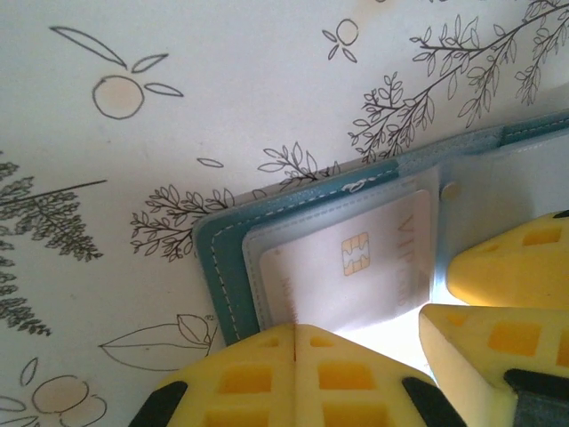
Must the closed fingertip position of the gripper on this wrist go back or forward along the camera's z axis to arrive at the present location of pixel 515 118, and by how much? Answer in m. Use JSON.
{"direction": "forward", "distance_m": 0.023}

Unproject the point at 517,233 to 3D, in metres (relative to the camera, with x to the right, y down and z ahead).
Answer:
(0.076, 0.006, 0.114)

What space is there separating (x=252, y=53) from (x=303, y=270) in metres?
0.052

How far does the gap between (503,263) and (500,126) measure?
4.5cm

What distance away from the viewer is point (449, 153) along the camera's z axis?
104 millimetres

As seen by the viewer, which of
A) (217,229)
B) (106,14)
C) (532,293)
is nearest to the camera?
(106,14)

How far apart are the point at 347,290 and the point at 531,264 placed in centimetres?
5.5

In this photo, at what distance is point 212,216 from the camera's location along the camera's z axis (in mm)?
79

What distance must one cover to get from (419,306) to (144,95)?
10.3cm

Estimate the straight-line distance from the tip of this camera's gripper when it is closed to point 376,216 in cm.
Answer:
4.1

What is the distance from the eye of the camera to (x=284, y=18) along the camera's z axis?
0.073 metres

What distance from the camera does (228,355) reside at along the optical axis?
7.3 cm

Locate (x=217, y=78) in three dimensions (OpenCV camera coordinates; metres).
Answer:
(-0.014, -0.028, 0.071)

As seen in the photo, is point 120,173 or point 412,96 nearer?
point 120,173

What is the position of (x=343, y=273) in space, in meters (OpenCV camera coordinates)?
(0.015, 0.016, 0.096)

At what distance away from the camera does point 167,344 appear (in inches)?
3.37

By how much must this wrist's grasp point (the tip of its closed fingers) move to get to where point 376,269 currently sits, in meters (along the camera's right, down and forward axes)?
(0.024, -0.018, 0.007)

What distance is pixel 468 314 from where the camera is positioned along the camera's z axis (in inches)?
3.43

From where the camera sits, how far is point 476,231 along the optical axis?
0.117 m

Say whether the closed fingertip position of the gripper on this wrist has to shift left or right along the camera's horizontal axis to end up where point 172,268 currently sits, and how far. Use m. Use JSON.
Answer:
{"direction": "left", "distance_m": 0.028}

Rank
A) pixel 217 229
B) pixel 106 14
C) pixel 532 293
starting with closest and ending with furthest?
pixel 106 14 < pixel 217 229 < pixel 532 293

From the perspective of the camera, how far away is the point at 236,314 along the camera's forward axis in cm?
8.7

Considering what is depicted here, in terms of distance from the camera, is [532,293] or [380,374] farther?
[532,293]

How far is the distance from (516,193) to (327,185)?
0.246ft

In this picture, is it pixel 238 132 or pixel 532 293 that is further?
pixel 532 293

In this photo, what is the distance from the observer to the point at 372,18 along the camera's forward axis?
8.2cm

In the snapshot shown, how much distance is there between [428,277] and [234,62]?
8.9 centimetres
